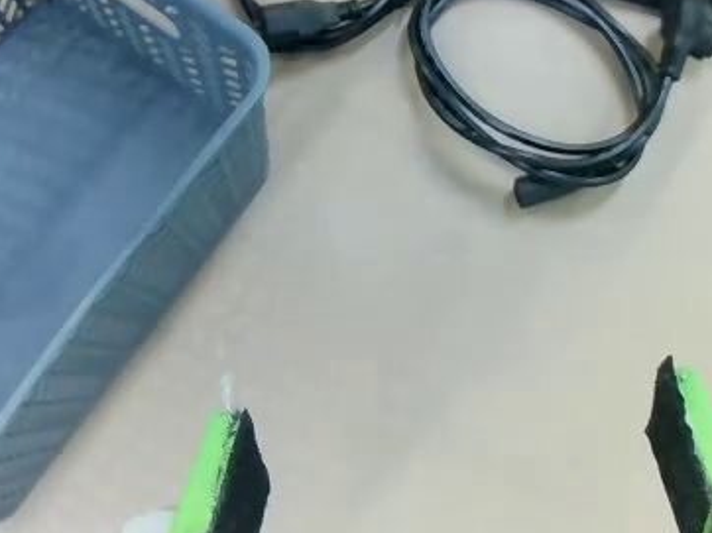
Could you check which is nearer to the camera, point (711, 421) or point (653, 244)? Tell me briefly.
Depth-wise, of point (711, 421) and point (653, 244), the nearer is point (711, 421).
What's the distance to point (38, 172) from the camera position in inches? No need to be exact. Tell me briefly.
The range from the camera to point (38, 172) is 16 in.
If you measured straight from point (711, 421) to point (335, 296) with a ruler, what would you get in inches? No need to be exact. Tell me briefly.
Straight-line distance, point (711, 421) to point (335, 296): 11 in.
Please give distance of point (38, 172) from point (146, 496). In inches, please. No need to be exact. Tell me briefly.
Going straight from point (38, 172) to point (146, 496) covers 8 in.
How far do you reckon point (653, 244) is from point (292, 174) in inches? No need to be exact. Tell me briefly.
Point (653, 244) and point (292, 174) are 9 in apart.
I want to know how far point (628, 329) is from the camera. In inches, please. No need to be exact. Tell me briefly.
Measured from the camera, point (628, 329) is 16 in away.
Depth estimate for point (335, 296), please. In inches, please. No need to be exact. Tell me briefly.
From the viewpoint of this photo, point (335, 296) is 16 in away.
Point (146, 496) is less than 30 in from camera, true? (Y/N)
Y
